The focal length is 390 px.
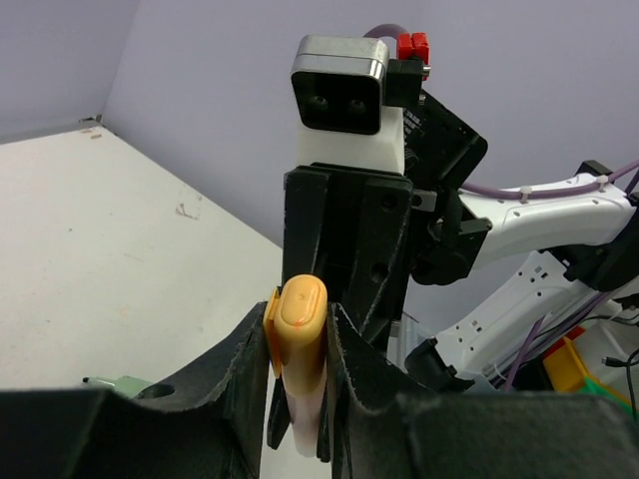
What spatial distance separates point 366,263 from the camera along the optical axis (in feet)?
0.593

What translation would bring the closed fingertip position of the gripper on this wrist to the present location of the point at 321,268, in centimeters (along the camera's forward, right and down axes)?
(5.0, 0.6, -1.1)

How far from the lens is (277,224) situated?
0.857 meters

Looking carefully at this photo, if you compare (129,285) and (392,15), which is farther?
(392,15)

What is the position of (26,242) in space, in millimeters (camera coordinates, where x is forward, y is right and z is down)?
(488, -380, 1)

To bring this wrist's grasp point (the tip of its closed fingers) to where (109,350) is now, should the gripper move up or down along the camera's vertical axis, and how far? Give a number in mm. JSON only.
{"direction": "down", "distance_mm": 100}

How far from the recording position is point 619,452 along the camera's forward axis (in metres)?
0.031

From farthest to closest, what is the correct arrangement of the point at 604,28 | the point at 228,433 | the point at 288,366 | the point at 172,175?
the point at 172,175, the point at 604,28, the point at 288,366, the point at 228,433

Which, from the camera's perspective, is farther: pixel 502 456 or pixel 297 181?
pixel 297 181

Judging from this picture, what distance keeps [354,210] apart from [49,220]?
0.525 m

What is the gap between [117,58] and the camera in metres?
0.772

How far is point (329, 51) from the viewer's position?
0.169 metres

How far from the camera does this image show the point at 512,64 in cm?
64.5

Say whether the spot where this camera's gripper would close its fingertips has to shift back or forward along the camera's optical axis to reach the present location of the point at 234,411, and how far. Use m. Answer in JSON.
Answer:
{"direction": "back", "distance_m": 0.078}

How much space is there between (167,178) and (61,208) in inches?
9.32

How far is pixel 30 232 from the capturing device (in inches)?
19.87

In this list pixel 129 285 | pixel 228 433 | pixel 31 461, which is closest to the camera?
pixel 31 461

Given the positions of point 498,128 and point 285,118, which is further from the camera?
point 285,118

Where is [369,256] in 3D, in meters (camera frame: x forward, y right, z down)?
(0.181, 0.020, 0.007)

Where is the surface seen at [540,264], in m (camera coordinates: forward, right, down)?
(0.469, 0.261, 0.027)

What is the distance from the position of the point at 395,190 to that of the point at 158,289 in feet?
1.538

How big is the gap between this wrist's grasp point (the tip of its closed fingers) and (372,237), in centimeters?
5.2

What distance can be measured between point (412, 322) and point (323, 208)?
0.738m

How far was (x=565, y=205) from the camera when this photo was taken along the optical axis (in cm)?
36.0

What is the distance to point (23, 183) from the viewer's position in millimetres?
560

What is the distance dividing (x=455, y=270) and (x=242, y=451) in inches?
10.18

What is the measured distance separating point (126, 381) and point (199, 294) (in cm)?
18.1
